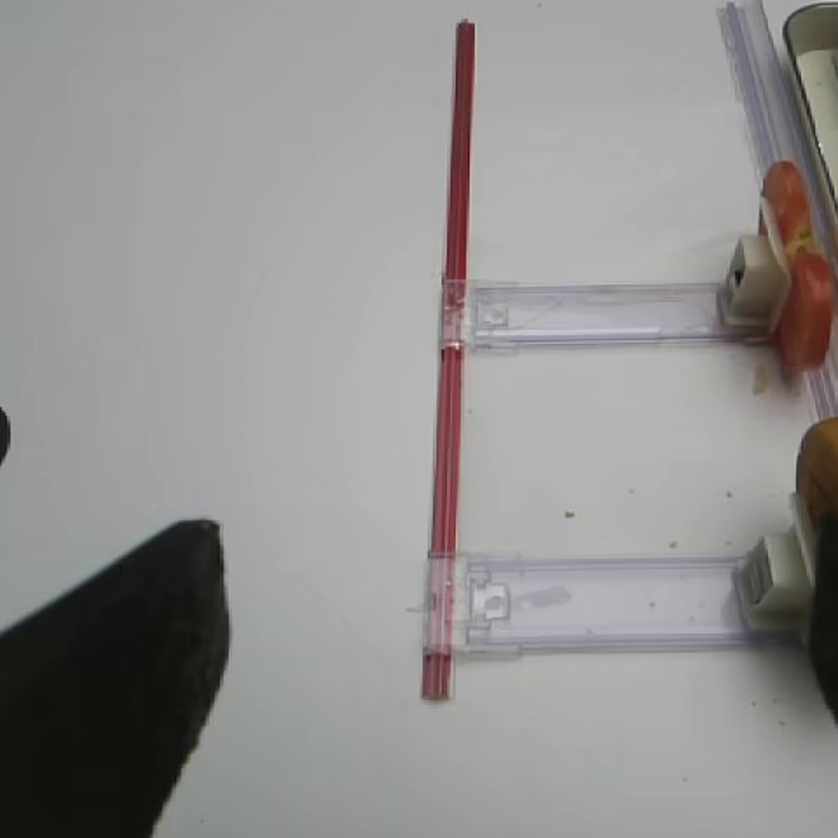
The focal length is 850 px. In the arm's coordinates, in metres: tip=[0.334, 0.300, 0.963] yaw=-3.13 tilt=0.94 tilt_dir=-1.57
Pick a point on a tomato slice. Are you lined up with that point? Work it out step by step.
Tomato slice: pixel (802, 336)
Where the gripper would land, going straight down: (507, 786)
Offset right in the image ≈ 0.119 m
Offset up in the image ≈ 0.156 m
Image right, in the arm's axes = (cos(yaw), sin(yaw)) = (cos(-3.13), sin(-3.13)) = (-1.000, -0.012)
Image up, in the arm's axes = (-sin(yaw), cos(yaw)) = (0.012, -1.000)
Move = offset right × image right + offset up × image up = 0.119 × (-1.000, -0.012) + 0.156 × (0.012, -1.000) = (-0.117, -0.157) m
New position = tip + move = (0.334, 0.300) + (-0.117, -0.157) = (0.217, 0.143) m
Distance to move = √((-0.117)² + (-0.157)²) = 0.196 m
Lined up (within 0.02 m)? 0.196 ≥ 0.02, so no
